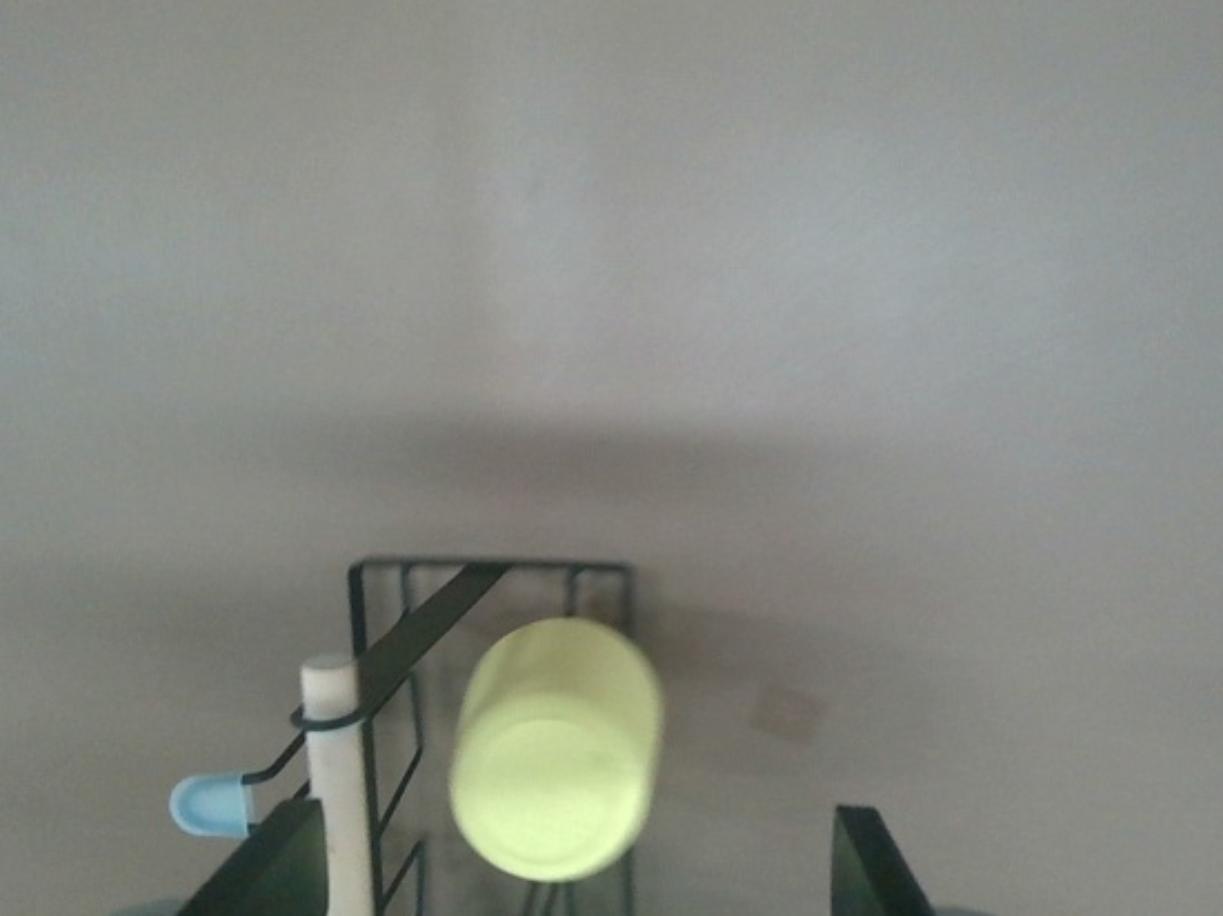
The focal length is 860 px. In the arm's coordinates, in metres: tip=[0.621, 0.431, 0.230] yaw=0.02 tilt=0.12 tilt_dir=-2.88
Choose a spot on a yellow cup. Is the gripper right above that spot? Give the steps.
Yellow cup: pixel (563, 708)
Spot straight below the gripper: (674, 571)
Gap right in the picture ≈ -0.023 m
Gap up in the picture ≈ -0.013 m
Picture right, in the arm's axes = (cos(yaw), sin(yaw)) = (cos(0.02), sin(0.02)) = (1.000, 0.020)
Picture up, in the arm's axes = (-sin(yaw), cos(yaw)) = (-0.020, 1.000)
Move = gap right × picture right + gap up × picture up = -0.023 × (1.000, 0.020) + (-0.013) × (-0.020, 1.000) = (-0.023, -0.013) m
Goal = tip + move = (0.621, 0.431) + (-0.023, -0.013) = (0.598, 0.418) m
Distance to move = √((-0.023)² + (-0.013)²) = 0.026 m
Lined up (within 0.02 m)? 0.026 ≥ 0.02, so no
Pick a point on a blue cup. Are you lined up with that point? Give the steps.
Blue cup: pixel (212, 803)
Spot straight below the gripper: (674, 571)
Gap right in the picture ≈ -0.130 m
Gap up in the picture ≈ -0.040 m
Picture right, in the arm's axes = (cos(yaw), sin(yaw)) = (cos(0.02), sin(0.02)) = (1.000, 0.020)
Picture up, in the arm's axes = (-sin(yaw), cos(yaw)) = (-0.020, 1.000)
Move = gap right × picture right + gap up × picture up = -0.130 × (1.000, 0.020) + (-0.040) × (-0.020, 1.000) = (-0.129, -0.043) m
Goal = tip + move = (0.621, 0.431) + (-0.129, -0.043) = (0.492, 0.388) m
Distance to move = √((-0.129)² + (-0.043)²) = 0.136 m
Lined up (within 0.02 m)? 0.136 ≥ 0.02, so no
